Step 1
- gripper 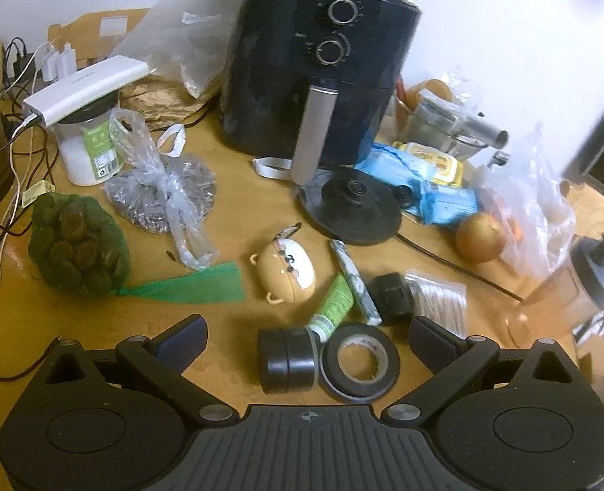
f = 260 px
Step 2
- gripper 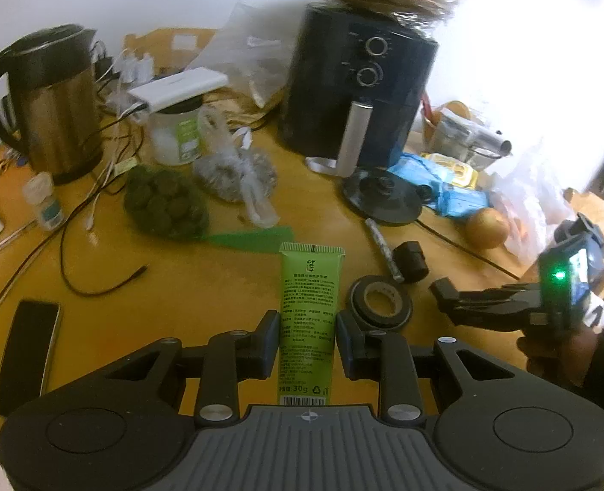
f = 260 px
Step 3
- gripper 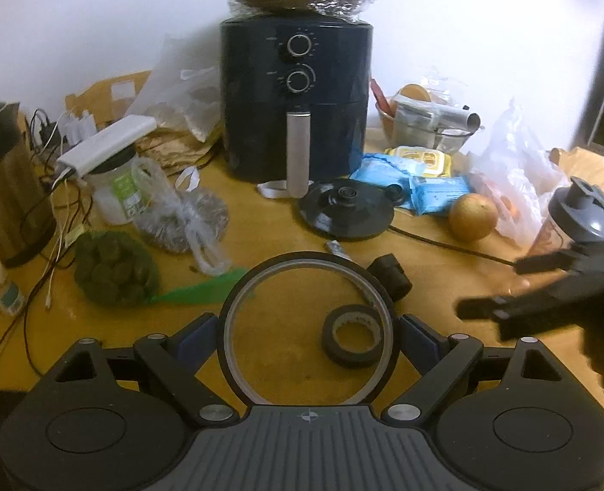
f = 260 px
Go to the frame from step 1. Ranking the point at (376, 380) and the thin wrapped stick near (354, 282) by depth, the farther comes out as the thin wrapped stick near (354, 282).
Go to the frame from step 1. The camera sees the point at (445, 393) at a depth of 5.7 cm.
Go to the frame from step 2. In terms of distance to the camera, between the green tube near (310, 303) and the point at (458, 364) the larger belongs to the green tube near (310, 303).
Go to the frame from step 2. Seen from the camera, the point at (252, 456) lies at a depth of 4.2 cm.
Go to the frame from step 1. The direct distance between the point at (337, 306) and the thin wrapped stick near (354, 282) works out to 3.1 cm.
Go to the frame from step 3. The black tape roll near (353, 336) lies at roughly 22.6 cm from the camera.
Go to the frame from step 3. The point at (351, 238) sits 30.0 cm from the camera.
